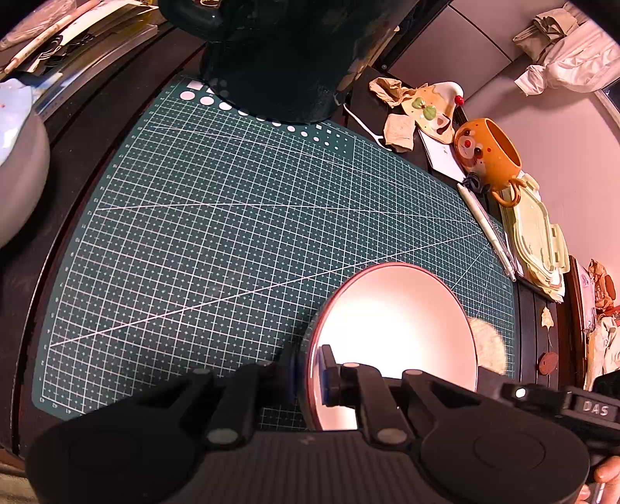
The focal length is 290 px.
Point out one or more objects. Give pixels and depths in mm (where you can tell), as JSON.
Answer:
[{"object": "white pen", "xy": [488, 229], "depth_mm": 304}, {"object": "green cutting mat", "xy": [233, 217], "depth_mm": 187}, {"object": "sponge", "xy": [490, 343]}, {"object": "tall dark green jug", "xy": [279, 50], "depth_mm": 161}, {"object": "pale green lid", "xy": [535, 240], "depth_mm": 343}, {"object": "grey bowl", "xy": [19, 175]}]

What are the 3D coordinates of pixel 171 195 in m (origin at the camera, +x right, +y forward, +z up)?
(-0.092, 0.172, 0.059)

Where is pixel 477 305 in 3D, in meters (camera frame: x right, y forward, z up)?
(0.180, 0.267, -0.023)

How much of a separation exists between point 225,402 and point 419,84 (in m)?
1.82

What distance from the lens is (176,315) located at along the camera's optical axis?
6.16 inches

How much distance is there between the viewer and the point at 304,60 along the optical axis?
0.559 feet

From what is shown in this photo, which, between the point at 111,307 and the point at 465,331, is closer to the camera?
the point at 111,307

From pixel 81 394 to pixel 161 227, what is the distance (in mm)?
117

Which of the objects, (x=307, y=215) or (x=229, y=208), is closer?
(x=229, y=208)

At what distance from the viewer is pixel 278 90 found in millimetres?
194

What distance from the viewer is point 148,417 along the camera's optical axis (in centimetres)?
6.2

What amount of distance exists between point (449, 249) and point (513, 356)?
16.3cm

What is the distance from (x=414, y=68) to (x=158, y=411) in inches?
70.00

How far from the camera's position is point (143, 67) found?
7.40 inches

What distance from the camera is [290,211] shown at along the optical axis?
20.6 centimetres

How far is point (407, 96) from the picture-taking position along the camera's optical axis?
1.021ft

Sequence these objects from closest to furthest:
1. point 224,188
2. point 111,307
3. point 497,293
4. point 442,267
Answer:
point 111,307 < point 224,188 < point 442,267 < point 497,293

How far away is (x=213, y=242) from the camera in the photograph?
0.18 metres
